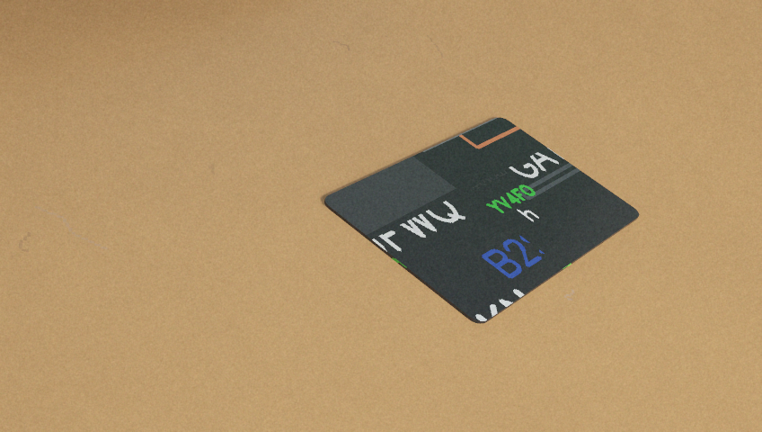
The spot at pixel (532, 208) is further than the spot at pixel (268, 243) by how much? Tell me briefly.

Roughly 4.5 cm.

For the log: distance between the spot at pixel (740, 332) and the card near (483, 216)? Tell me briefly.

Just about 7.5 cm.

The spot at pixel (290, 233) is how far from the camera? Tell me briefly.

About 29.5 cm.

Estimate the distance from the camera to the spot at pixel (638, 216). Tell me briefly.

About 34.8 cm from the camera.

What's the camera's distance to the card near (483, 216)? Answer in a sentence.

I'd estimate 32.4 cm.

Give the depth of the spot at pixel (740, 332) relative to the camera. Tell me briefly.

Looks like 31.9 cm.

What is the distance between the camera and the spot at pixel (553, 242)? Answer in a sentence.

It's roughly 32.4 cm from the lens.

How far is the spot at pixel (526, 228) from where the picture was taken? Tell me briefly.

32.6 cm from the camera.

